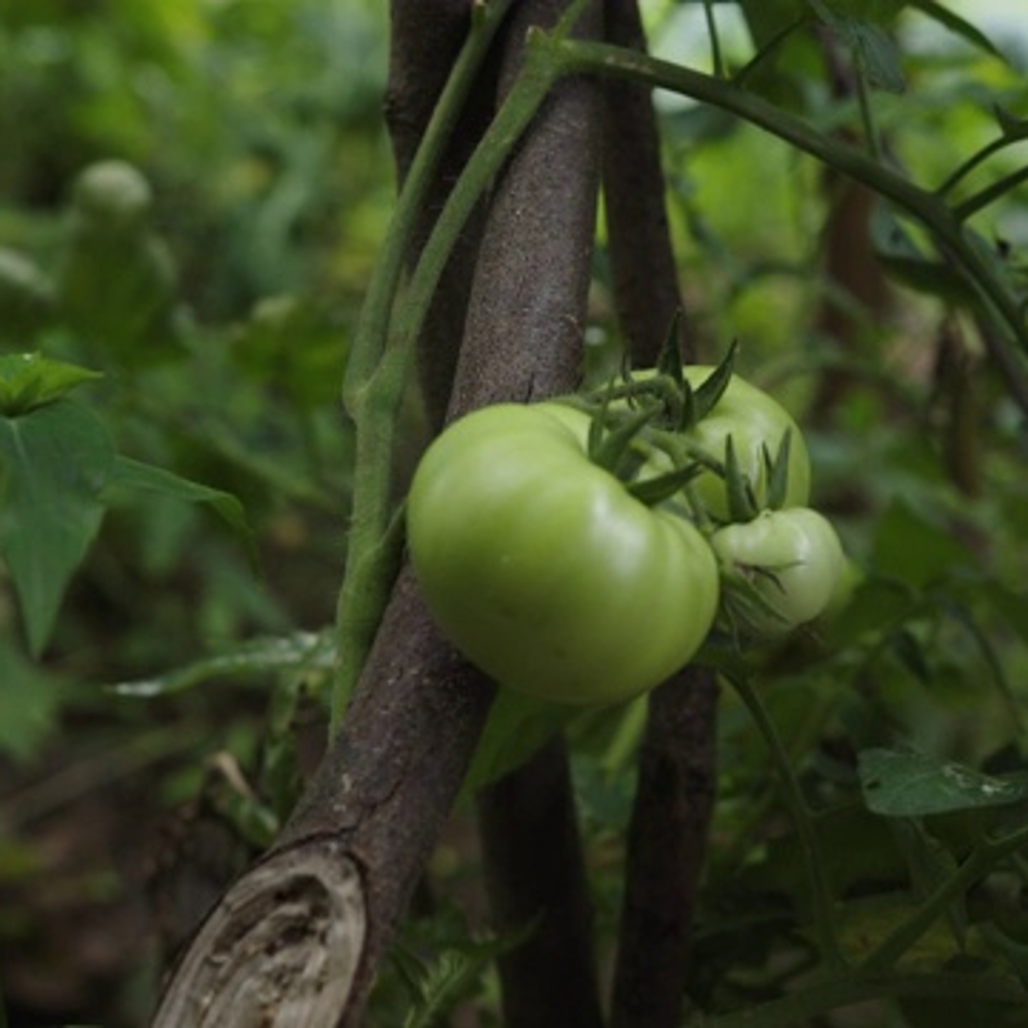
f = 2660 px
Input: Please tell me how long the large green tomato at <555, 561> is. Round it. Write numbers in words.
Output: seven centimetres
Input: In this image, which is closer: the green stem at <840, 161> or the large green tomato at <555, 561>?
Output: the large green tomato
